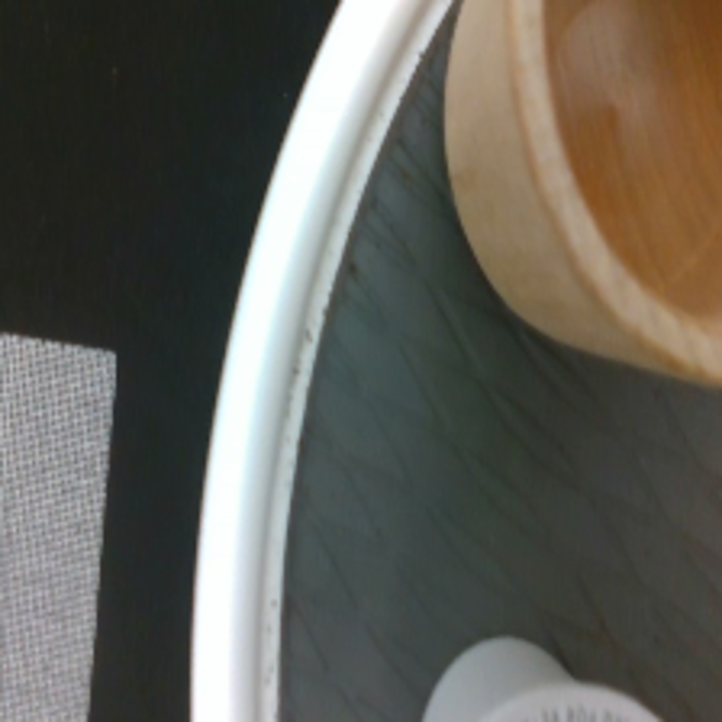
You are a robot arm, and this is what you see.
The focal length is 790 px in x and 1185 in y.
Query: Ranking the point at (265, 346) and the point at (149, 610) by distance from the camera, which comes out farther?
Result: the point at (149, 610)
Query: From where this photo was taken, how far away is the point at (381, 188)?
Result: 16.0cm
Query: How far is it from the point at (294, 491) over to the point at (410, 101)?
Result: 5.7cm
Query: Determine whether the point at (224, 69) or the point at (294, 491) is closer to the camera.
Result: the point at (294, 491)
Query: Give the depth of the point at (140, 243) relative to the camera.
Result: 33.8cm
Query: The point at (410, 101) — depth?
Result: 15.9cm
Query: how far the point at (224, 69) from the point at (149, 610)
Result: 15.6cm
